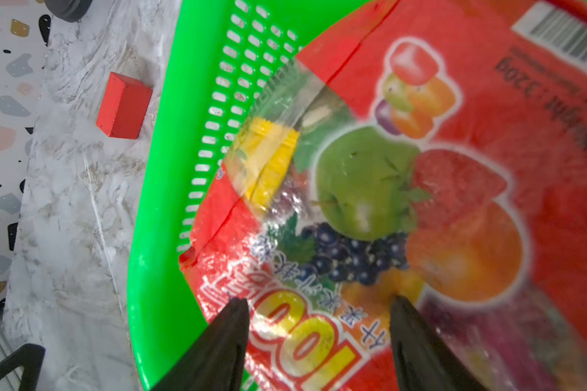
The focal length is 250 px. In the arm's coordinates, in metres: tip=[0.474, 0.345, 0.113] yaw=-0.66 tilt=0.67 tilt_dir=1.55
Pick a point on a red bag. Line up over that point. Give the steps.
Red bag: pixel (468, 140)
Where the gripper would land: (324, 307)
Error right in the picture ~ 0.051 m
Error up in the picture ~ 0.060 m
Picture right, in the arm's axes = (cos(yaw), sin(yaw)) = (cos(-0.66), sin(-0.66)) = (0.790, -0.613)
Picture up, in the arm's axes = (-sin(yaw), cos(yaw)) = (0.613, 0.790)
Move = error right * picture right + error up * picture up = 0.051 * (0.790, -0.613) + 0.060 * (0.613, 0.790) = (0.077, 0.016) m
Goal = tip + move = (0.474, 0.345) + (0.077, 0.016) = (0.551, 0.361) m
Distance to move = sqrt(0.077**2 + 0.016**2) = 0.079 m
Lined up before moving (within 0.02 m)? 0.079 >= 0.02, so no
